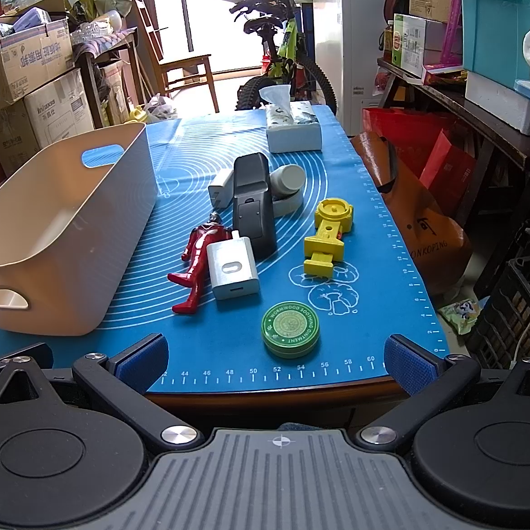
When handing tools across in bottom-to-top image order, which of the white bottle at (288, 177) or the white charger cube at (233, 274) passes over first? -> the white charger cube
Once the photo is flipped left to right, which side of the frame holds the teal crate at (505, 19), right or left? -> left
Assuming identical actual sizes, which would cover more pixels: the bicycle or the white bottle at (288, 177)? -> the white bottle
